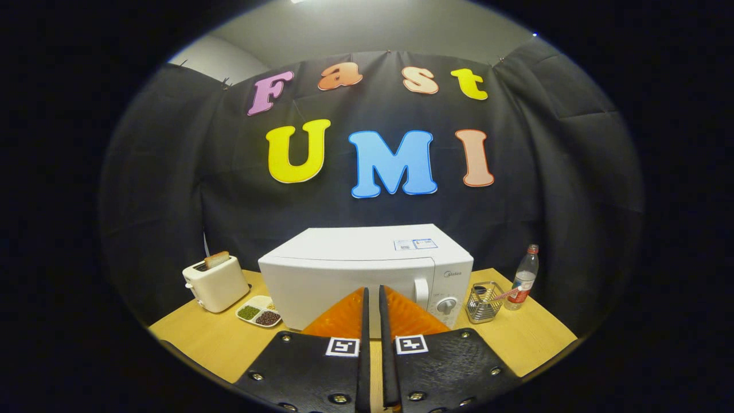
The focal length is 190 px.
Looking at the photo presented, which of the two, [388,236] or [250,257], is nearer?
[388,236]

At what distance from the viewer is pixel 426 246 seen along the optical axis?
1.111ft

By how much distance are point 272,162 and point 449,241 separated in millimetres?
759

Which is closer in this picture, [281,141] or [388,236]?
[388,236]

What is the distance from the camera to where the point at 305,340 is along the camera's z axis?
64mm

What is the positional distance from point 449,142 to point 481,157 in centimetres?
16.0

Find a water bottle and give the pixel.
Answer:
(524, 279)

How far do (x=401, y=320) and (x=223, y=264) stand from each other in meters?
0.587

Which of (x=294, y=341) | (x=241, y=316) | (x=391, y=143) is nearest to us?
(x=294, y=341)

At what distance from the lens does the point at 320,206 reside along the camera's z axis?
28.62 inches

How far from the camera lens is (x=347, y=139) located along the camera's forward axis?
0.693 meters

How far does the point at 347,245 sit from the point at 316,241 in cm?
8.3

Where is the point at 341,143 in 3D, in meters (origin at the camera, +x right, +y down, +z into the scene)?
(-0.124, -0.325, 0.696)

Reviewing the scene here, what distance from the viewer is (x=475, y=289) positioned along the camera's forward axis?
0.403 m

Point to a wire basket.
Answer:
[483,302]

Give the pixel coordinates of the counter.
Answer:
(200,338)

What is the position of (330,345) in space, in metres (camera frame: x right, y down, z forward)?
(-0.019, 0.068, 0.063)

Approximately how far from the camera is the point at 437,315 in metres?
0.293

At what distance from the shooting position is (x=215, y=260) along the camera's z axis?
0.402 m

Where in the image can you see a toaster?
(215, 282)

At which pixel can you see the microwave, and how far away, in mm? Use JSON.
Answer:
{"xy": [367, 269], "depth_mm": 277}

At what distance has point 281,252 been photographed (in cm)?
34.3
